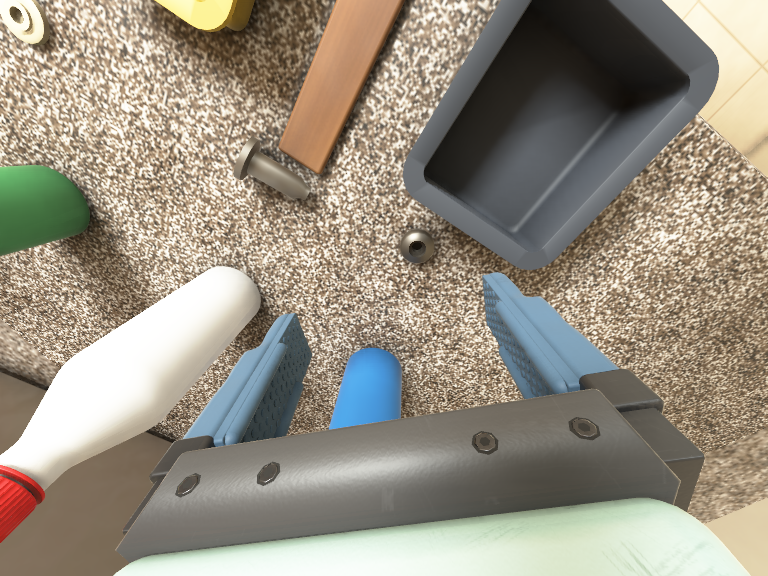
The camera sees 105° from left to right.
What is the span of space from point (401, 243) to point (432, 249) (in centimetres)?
2.9

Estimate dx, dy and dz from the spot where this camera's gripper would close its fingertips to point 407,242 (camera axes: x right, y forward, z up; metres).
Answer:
(0.017, 0.111, 0.056)

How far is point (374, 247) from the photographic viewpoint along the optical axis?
0.282 meters

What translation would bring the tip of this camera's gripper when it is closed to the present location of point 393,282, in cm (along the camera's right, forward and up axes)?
(0.6, 14.5, 2.1)

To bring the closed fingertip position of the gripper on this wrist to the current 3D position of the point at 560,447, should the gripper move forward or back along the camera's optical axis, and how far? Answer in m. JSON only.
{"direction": "back", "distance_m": 0.102}

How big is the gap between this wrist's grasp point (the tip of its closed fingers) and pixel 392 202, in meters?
0.143

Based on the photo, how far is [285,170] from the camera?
242 mm

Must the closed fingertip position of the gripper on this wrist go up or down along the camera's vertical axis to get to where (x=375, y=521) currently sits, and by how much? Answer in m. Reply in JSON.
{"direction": "down", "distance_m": 0.022}

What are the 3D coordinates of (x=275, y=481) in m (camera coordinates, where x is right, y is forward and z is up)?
(-0.021, 0.057, -0.038)

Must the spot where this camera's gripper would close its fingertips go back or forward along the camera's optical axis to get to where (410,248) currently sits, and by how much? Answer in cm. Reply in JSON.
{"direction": "forward", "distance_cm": 11.7}

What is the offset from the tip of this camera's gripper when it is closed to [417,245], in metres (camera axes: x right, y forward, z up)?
(0.028, 0.126, 0.056)

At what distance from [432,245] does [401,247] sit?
28mm

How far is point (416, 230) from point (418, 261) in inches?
1.12

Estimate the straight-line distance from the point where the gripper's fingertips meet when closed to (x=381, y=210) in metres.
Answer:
0.142

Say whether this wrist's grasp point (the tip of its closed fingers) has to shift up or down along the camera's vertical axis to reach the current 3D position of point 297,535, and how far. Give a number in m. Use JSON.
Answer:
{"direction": "down", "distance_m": 0.026}

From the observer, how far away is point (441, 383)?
0.353m

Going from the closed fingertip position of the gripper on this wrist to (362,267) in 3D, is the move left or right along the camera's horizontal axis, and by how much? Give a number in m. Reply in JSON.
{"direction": "left", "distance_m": 0.025}

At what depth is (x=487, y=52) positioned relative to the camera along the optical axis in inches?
6.59

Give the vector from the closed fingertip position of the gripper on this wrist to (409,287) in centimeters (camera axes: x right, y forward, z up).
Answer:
(2.2, 14.6, 1.6)

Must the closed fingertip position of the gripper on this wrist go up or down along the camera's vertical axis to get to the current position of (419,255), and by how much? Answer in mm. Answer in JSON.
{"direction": "up", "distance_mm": 46}
